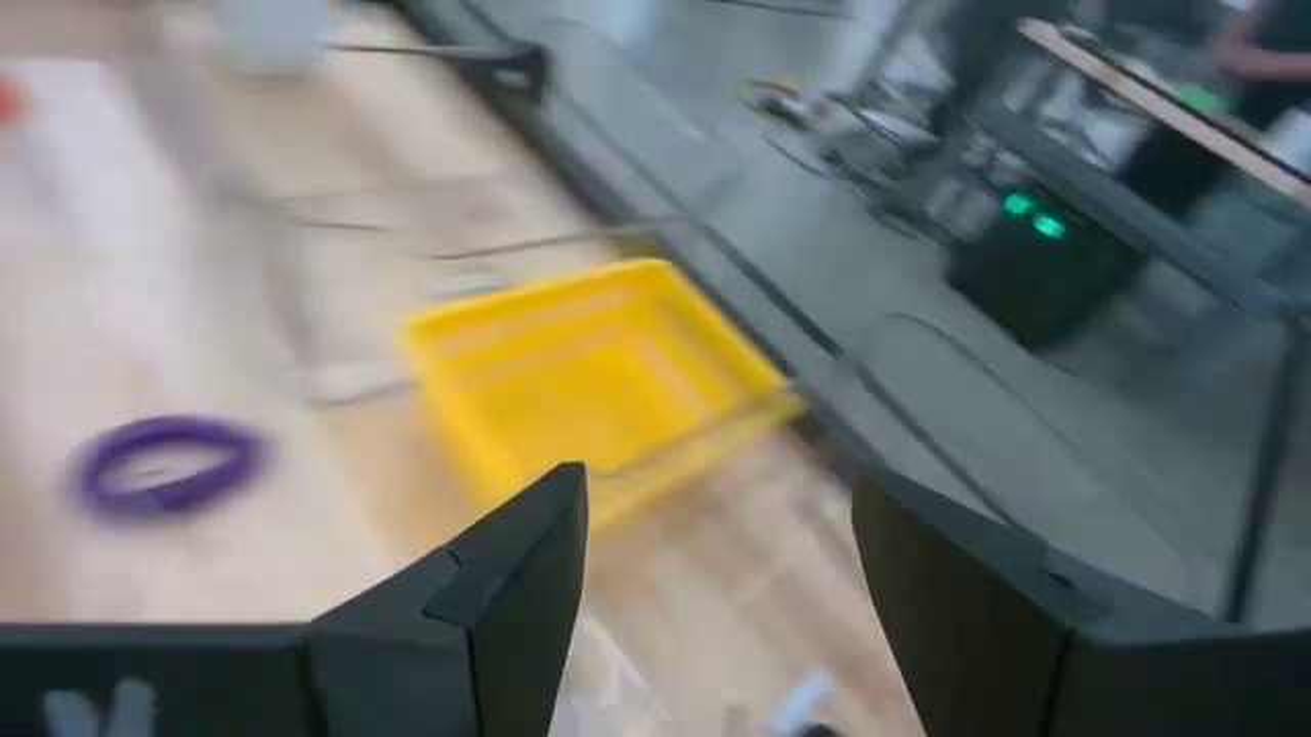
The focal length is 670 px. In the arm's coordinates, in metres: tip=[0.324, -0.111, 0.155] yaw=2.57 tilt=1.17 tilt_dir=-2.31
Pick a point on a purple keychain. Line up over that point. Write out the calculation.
Purple keychain: pixel (148, 437)
Going straight down, the gripper lands: below the picture
Gap right in the picture ≈ -0.148 m
Gap up in the picture ≈ 0.090 m
Picture right, in the arm's axes = (cos(yaw), sin(yaw)) = (cos(2.57), sin(2.57)) = (-0.841, 0.541)
Picture up, in the arm's axes = (-sin(yaw), cos(yaw)) = (-0.541, -0.841)
Move = gap right · picture right + gap up · picture up = -0.148 · (-0.841, 0.541) + 0.090 · (-0.541, -0.841) = (0.076, -0.156) m
Target = tip + move = (0.324, -0.111) + (0.076, -0.156) = (0.400, -0.267) m
Distance to move = √(0.076² + (-0.156)²) = 0.174 m
Lined up already (within 0.02 m)? 0.174 ≥ 0.02, so no
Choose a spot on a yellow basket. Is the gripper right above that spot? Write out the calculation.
Yellow basket: pixel (588, 367)
Going straight down, the gripper lands: below the picture
Gap right in the picture ≈ 0.014 m
Gap up in the picture ≈ 0.184 m
Picture right, in the arm's axes = (cos(yaw), sin(yaw)) = (cos(2.57), sin(2.57)) = (-0.841, 0.541)
Picture up, in the arm's axes = (-sin(yaw), cos(yaw)) = (-0.541, -0.841)
Move = gap right · picture right + gap up · picture up = 0.014 · (-0.841, 0.541) + 0.184 · (-0.541, -0.841) = (-0.111, -0.147) m
Target = tip + move = (0.324, -0.111) + (-0.111, -0.147) = (0.213, -0.258) m
Distance to move = √((-0.111)² + (-0.147)²) = 0.184 m
Lined up (within 0.02 m)? 0.184 ≥ 0.02, so no
